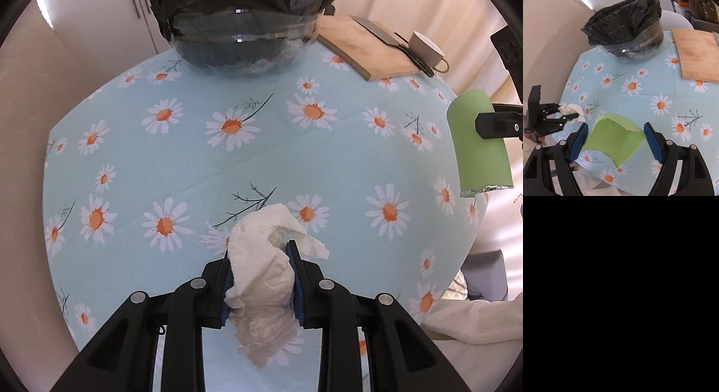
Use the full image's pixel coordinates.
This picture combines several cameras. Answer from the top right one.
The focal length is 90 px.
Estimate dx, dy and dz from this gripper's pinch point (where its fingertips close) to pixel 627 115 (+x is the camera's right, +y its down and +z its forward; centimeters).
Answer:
(2.6, 0.9, 12.2)

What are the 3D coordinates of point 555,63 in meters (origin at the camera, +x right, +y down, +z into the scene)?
(-0.414, -0.225, 0.452)

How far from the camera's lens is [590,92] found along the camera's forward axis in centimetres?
35.8

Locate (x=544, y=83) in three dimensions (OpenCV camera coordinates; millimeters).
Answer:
(-449, -91, 405)

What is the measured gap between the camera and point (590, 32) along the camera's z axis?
18.2 centimetres

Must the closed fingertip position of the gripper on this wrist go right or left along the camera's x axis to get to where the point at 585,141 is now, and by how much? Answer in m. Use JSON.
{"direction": "left", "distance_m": 0.035}

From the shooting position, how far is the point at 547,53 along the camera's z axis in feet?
1.274

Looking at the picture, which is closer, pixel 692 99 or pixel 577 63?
pixel 692 99

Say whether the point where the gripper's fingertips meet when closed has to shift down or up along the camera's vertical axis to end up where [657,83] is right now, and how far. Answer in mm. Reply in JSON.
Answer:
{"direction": "up", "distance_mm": 78}

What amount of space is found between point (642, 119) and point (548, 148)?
20.8 cm

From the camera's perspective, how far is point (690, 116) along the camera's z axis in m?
0.172

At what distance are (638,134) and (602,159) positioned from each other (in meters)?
0.185

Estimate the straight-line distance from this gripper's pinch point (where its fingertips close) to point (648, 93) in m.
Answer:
0.151

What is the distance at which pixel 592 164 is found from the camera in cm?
23.5

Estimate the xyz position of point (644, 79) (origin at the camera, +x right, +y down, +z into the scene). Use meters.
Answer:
(0.071, -0.055, 0.265)

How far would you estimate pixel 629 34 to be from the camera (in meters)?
0.177

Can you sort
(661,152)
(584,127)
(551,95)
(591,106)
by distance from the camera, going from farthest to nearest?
(551,95) → (591,106) → (584,127) → (661,152)

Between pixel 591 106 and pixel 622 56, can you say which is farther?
pixel 591 106

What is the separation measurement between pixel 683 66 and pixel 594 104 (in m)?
0.313

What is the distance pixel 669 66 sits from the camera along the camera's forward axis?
9.46 inches

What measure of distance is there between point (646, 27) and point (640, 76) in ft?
0.493

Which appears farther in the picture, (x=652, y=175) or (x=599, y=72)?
(x=599, y=72)

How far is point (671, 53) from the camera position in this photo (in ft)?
0.824

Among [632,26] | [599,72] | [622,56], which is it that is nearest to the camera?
[632,26]

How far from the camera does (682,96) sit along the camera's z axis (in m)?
0.197

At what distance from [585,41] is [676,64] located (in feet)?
2.354

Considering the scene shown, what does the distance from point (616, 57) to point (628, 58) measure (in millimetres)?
103
